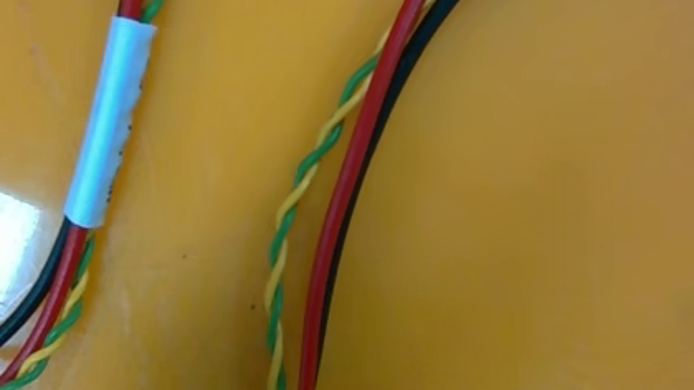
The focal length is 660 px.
Need depth of the white tag seen at <128, 52> from the camera. Measure in metres. Round it. Number only.
0.07
